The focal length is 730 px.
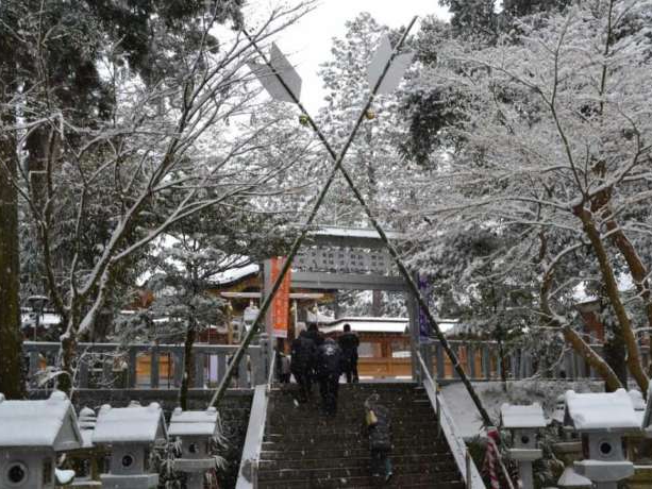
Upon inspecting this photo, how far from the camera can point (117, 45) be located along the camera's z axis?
840 centimetres

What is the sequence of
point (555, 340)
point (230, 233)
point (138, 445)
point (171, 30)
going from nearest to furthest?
point (138, 445)
point (171, 30)
point (230, 233)
point (555, 340)

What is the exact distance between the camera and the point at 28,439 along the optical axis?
14.6 feet

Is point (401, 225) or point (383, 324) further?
point (383, 324)

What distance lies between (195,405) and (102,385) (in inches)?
69.1

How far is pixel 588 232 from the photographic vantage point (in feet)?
30.3

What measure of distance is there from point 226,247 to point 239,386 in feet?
13.0

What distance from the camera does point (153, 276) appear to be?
1389 centimetres

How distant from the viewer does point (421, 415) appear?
14863 mm

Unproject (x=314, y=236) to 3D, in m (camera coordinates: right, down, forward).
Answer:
(-0.25, -0.17, 15.31)

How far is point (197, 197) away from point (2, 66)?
19.3 feet

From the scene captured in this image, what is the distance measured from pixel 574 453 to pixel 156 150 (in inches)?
270

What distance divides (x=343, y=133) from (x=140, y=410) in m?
23.0

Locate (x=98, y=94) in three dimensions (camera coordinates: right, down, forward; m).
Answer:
(-3.20, -2.11, 10.20)

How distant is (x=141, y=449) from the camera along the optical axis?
621cm

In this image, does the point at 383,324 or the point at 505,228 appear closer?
the point at 505,228

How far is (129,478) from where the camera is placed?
608cm

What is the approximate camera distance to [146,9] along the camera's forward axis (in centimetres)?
893

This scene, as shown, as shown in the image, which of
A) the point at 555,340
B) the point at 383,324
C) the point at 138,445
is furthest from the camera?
the point at 383,324

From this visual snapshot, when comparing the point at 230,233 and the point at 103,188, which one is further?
the point at 230,233

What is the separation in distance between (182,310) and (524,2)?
10.2 m

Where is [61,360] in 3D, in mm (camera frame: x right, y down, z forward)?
(-2743, 1206, 7522)

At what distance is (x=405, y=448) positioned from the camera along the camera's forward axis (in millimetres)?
13489
